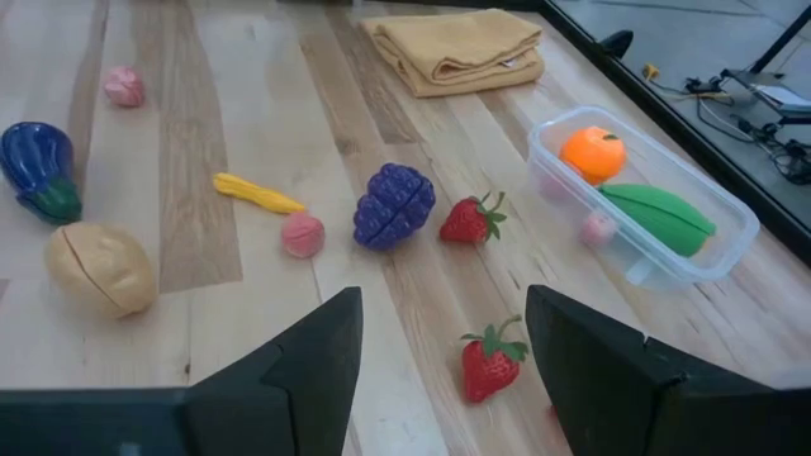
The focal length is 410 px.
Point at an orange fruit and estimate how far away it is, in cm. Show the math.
Position in the image: (592, 152)
Endpoints: (573, 135), (618, 172)
Apparent span = √((618 − 573)² + (172 − 135)²) = 58 px
True span ≈ 5.1 cm
Depth = focal length × true span ÷ apparent span = 410 × 5.1 ÷ 58 = 36.1 cm
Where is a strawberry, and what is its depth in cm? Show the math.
Position in the image: (491, 355)
Endpoints: (486, 328), (500, 388)
Apparent span = √((500 − 486)² + (388 − 328)²) = 62 px
True span ≈ 3.4 cm
Depth = focal length × true span ÷ apparent span = 410 × 3.4 ÷ 62 = 22.5 cm
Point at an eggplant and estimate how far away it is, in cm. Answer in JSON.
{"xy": [34, 145], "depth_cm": 24.9}
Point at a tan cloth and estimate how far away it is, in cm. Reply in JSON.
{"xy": [454, 52], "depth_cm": 42.9}
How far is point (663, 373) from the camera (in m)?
0.06
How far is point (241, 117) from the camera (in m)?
0.35
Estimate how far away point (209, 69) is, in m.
0.38
